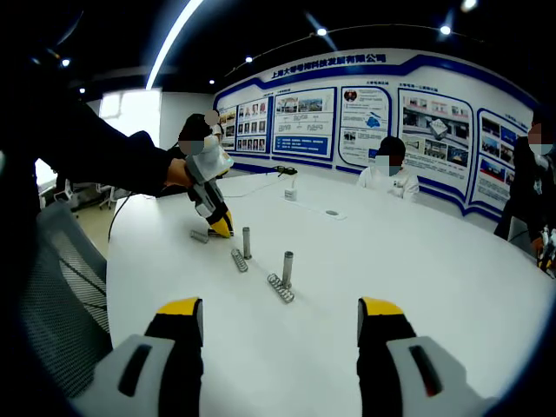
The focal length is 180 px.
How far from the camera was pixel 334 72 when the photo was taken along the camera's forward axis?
1834 millimetres

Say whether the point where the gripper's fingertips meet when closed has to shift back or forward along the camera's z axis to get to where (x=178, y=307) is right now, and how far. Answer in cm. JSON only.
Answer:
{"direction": "back", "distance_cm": 4.4}

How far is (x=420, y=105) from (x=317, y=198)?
6.104 ft

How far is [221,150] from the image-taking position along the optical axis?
312mm

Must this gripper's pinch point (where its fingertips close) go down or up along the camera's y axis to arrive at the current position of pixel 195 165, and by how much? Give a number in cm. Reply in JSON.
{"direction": "up", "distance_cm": 14.9}

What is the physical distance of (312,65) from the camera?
200.6 centimetres

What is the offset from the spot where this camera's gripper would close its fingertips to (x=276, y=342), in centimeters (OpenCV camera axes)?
(-0.9, 7.6, 3.8)

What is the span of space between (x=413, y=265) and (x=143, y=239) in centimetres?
58.7

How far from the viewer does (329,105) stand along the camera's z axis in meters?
2.059

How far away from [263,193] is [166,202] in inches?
15.06

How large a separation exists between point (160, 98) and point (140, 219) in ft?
14.896

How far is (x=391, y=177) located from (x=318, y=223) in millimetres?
992

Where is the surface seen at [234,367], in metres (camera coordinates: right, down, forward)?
(-0.046, 0.149, 0.129)

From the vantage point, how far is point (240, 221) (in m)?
0.463

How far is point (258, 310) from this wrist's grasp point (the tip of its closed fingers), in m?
0.105

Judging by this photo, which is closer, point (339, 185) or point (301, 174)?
point (339, 185)

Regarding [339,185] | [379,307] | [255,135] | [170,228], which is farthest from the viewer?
[255,135]

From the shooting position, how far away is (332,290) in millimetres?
246

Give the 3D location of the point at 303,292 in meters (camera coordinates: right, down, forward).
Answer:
(0.032, 0.110, 0.243)

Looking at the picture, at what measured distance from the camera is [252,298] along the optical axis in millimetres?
225

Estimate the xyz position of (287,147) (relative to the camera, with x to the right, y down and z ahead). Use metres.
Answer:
(0.106, -1.068, 2.740)

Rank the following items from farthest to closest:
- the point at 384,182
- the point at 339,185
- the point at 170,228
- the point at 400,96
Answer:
the point at 400,96
the point at 384,182
the point at 339,185
the point at 170,228

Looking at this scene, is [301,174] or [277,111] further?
[277,111]

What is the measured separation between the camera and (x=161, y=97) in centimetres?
300.7

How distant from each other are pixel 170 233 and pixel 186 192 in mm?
387

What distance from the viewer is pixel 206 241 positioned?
34.7 centimetres

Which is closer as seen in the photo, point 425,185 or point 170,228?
point 170,228
